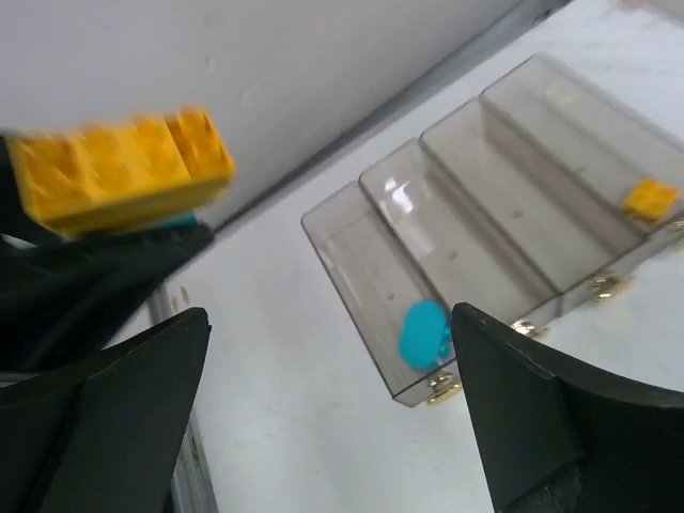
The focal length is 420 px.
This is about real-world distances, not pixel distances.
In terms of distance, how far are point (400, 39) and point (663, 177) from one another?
0.373 meters

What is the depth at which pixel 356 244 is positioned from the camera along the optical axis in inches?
19.62

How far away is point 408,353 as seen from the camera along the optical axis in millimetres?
386

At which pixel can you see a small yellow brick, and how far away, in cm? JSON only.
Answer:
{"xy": [650, 199], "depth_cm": 37.4}

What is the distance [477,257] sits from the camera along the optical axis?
0.434 metres

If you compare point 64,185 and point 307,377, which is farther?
point 307,377

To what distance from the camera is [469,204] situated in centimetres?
46.2

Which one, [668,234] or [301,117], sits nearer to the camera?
[668,234]

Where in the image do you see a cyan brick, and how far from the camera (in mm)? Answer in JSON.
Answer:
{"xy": [424, 332], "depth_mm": 388}

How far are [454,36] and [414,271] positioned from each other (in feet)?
1.305

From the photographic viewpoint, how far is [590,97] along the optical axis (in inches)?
18.07

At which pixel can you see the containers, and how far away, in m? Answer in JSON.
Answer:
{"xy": [353, 257], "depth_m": 0.493}

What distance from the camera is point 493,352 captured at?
0.108m

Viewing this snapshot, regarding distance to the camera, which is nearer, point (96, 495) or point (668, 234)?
point (96, 495)

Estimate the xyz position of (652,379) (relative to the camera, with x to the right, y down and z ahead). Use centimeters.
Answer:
(24.7, 9.6, 33.4)

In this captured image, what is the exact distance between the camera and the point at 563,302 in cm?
34.6

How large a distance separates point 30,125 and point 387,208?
1.309 ft

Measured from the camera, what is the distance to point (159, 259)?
0.161m

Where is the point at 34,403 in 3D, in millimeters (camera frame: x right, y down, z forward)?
(-51, 24, 69)

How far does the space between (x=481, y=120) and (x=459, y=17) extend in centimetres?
22.8
